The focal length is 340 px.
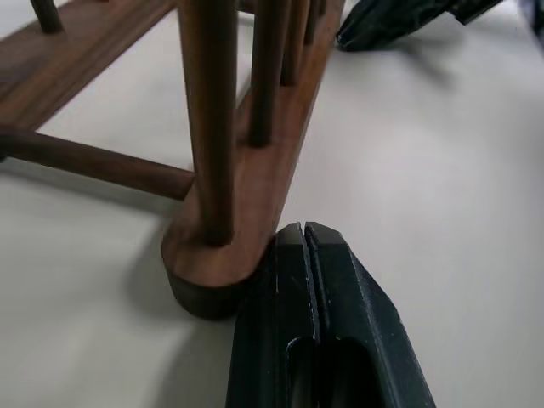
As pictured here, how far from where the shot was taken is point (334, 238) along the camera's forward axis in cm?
8.1

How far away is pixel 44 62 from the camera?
138 millimetres

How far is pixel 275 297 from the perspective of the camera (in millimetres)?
66

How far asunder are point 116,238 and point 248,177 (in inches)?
1.70

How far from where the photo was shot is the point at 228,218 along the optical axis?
0.255ft

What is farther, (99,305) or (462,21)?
(462,21)

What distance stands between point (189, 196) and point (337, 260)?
0.043 meters

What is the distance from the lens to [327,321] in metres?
0.061

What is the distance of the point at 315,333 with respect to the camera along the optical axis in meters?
0.060

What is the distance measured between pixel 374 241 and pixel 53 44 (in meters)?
0.157

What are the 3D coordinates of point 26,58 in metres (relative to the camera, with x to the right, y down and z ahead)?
(-0.101, -0.060, 0.138)

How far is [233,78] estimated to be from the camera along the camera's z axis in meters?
0.059

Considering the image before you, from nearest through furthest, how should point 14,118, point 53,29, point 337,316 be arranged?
1. point 337,316
2. point 14,118
3. point 53,29

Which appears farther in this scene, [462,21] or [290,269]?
[462,21]

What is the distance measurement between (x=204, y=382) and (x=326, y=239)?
0.044 metres

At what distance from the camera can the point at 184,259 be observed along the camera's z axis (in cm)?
8.1

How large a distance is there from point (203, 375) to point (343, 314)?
40 mm

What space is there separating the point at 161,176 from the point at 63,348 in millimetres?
52

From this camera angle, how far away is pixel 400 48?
0.681ft

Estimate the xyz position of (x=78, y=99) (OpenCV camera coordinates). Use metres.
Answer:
(-0.080, -0.044, 0.140)

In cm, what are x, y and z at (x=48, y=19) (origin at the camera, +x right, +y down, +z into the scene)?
(-9.8, -8.1, 14.7)

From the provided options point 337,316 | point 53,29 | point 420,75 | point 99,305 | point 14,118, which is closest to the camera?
point 337,316

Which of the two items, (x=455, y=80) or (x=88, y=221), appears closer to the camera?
(x=88, y=221)
